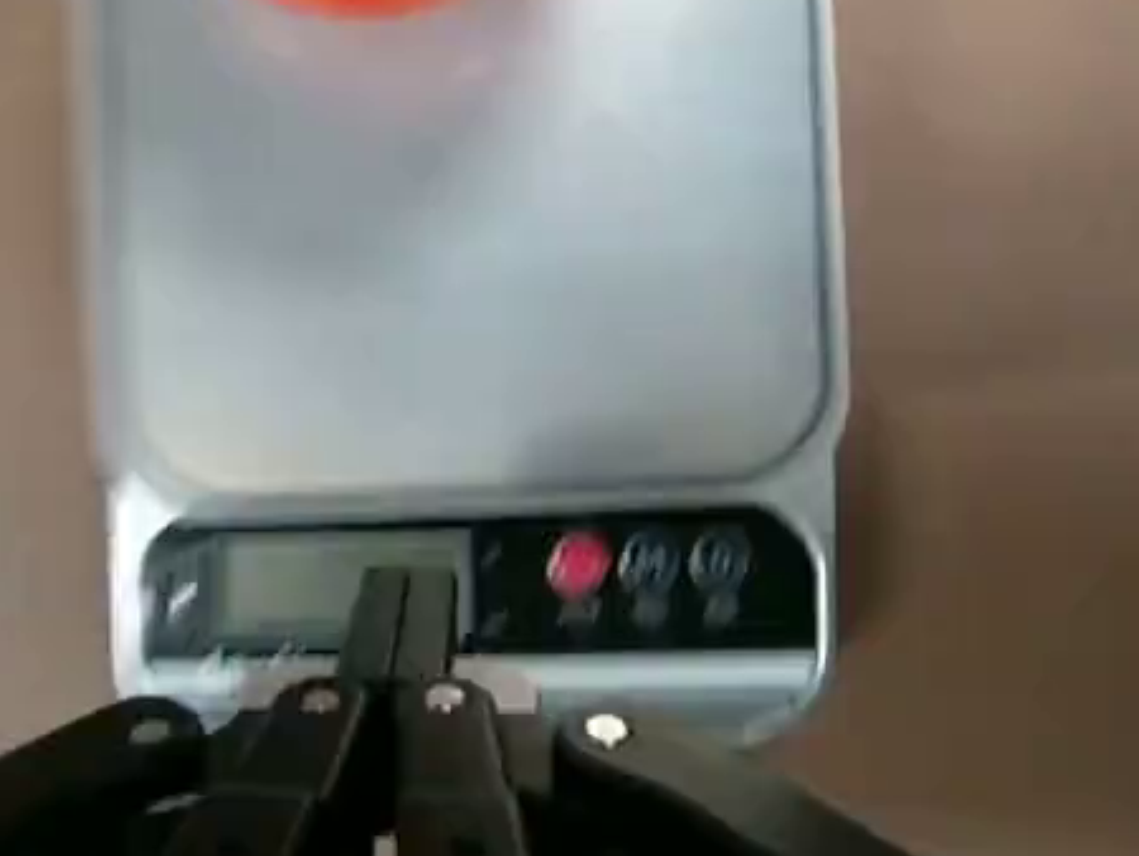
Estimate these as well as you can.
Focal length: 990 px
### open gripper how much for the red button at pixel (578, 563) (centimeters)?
1.3 centimeters.

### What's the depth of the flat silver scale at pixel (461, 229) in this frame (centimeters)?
19.2 centimeters.

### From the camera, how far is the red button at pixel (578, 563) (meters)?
0.207 meters.

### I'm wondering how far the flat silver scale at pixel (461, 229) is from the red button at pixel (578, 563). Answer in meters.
0.075 meters.

